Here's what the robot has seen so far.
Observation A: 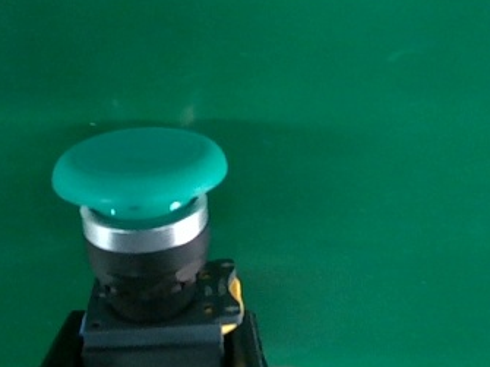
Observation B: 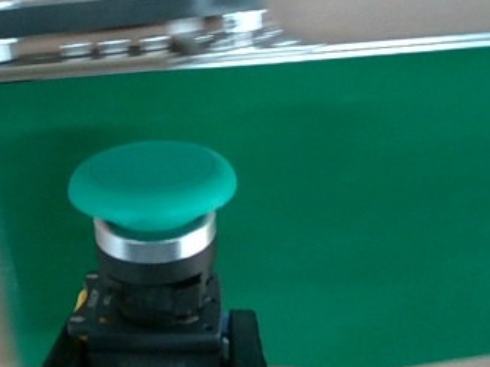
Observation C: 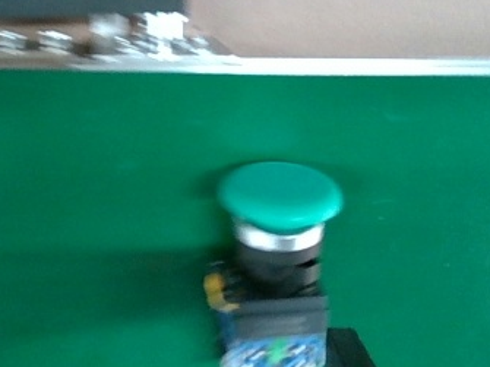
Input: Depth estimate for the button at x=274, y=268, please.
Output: around 0.197 m
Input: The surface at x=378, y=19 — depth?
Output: around 0.265 m
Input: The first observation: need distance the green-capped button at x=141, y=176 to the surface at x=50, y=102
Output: around 0.040 m
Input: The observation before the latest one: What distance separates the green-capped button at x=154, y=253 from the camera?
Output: around 0.126 m
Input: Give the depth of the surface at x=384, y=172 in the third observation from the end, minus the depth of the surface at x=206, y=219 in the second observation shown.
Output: 0.034 m
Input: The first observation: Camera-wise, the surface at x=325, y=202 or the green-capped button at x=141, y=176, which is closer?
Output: the green-capped button at x=141, y=176
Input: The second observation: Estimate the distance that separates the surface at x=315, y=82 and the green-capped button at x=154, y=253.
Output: around 0.111 m
